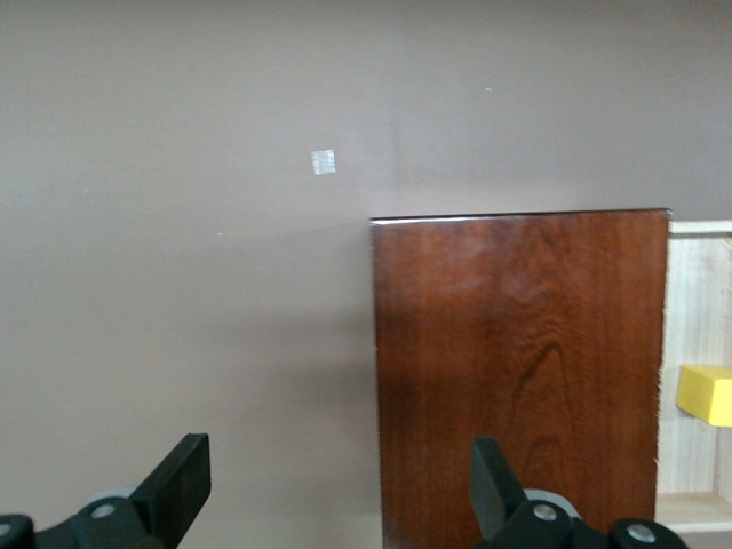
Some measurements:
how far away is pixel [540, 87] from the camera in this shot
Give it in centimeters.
55.6 cm
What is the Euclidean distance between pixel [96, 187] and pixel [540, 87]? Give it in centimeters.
58.4 cm
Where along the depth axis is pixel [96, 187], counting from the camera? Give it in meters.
0.573 m
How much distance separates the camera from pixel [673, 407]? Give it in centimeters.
50.2 cm
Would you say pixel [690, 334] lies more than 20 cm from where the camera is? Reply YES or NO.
YES
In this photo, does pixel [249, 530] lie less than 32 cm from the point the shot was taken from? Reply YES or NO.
NO
